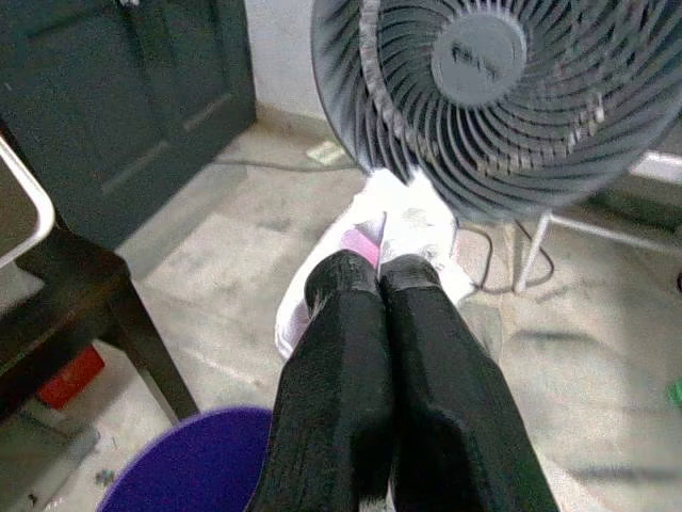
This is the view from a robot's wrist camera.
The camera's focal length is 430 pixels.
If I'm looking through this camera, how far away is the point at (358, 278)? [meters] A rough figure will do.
Approximately 0.08 m.
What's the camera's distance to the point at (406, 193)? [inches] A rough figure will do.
Maybe 5 in.
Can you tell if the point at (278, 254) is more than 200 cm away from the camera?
nope
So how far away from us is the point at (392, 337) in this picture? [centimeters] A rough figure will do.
Roughly 7 cm from the viewpoint.
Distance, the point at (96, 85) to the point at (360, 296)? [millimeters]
~1038 mm
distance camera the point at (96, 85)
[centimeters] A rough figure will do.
About 91 cm from the camera.
